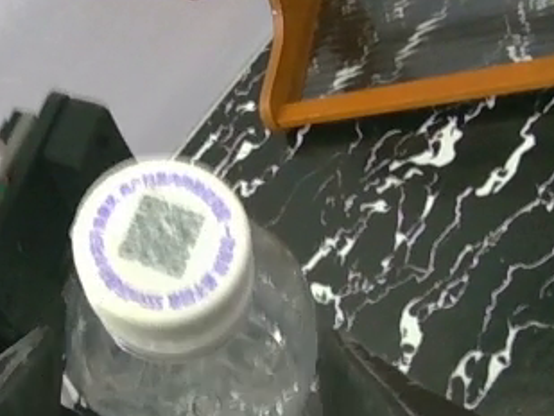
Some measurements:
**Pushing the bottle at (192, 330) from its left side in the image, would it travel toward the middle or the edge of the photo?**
the middle

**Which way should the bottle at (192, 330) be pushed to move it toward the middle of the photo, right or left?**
right

